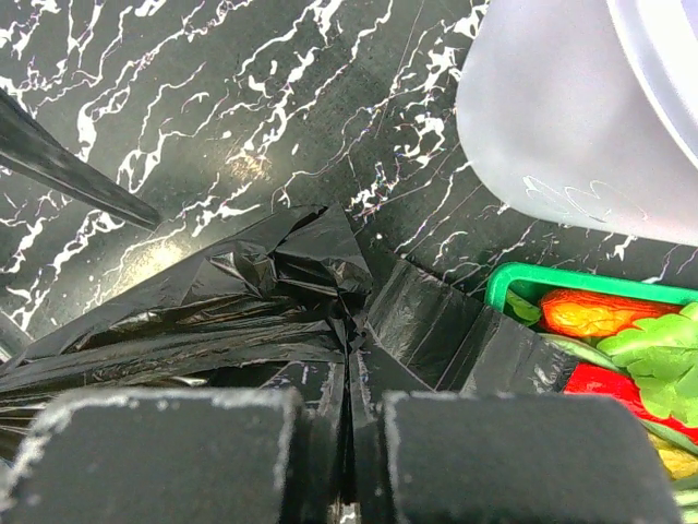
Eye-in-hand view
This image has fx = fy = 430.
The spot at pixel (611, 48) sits 0.11 m from the camera.
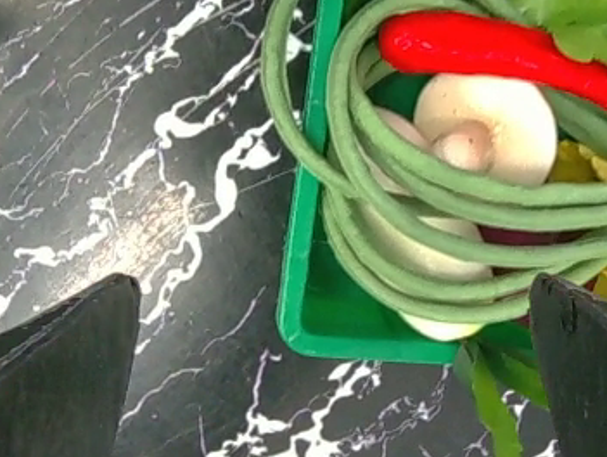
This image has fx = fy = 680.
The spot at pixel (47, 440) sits 0.11 m from the camera.
